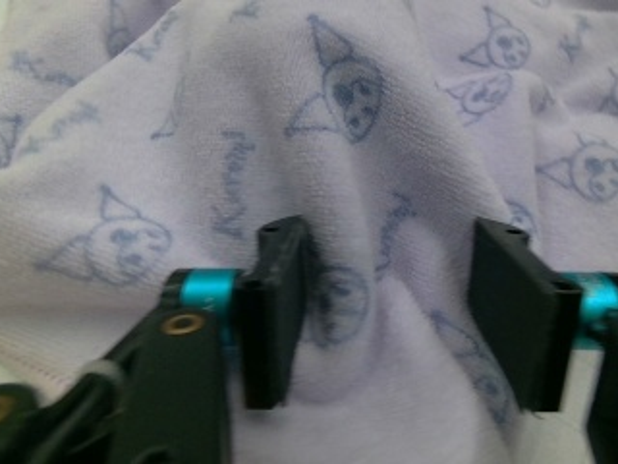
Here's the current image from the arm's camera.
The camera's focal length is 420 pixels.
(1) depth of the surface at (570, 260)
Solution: 0.113 m
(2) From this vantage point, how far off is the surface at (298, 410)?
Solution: 0.093 m
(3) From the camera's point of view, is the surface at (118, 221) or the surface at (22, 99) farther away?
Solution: the surface at (22, 99)
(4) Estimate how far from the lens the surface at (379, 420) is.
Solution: 0.090 m
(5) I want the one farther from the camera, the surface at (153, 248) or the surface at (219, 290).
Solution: the surface at (153, 248)
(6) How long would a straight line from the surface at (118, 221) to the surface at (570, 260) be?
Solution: 0.121 m
